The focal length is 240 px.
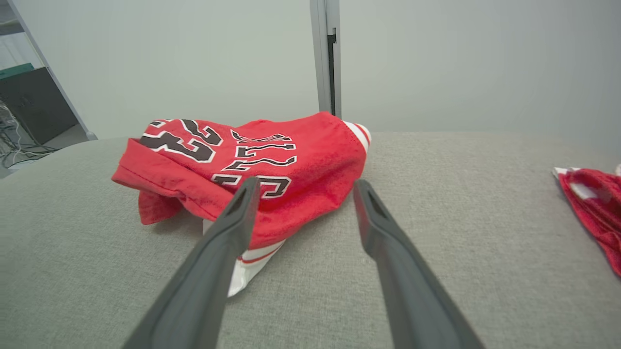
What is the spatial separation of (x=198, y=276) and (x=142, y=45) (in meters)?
0.88

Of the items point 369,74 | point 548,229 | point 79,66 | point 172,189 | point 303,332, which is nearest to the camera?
point 303,332

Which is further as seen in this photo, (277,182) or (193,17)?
(193,17)

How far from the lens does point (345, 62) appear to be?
60.7 centimetres

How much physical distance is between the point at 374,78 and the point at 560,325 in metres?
0.58

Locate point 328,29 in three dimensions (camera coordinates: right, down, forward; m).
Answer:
(0.047, -0.351, 0.578)

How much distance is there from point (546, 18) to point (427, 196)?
1.817 feet

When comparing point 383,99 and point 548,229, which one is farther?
point 383,99

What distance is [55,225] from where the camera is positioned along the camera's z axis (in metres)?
0.27

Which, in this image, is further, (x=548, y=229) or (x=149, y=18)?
(x=149, y=18)

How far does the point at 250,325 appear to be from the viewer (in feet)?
0.53

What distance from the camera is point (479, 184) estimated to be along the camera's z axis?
25.4cm

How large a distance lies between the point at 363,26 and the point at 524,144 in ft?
1.38

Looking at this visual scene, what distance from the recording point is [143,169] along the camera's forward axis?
184mm

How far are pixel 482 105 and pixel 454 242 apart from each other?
554mm

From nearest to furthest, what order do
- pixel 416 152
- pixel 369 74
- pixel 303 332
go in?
pixel 303 332 < pixel 416 152 < pixel 369 74

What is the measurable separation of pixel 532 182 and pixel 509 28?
0.44 metres

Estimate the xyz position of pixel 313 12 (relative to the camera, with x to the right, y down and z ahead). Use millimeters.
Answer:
(10, -380, 557)

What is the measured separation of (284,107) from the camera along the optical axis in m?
0.71

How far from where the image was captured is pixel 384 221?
0.08 metres

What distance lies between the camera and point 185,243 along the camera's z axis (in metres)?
0.22

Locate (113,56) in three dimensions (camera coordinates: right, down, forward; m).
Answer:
(-0.621, -0.365, 0.726)

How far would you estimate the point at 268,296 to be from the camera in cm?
17.7
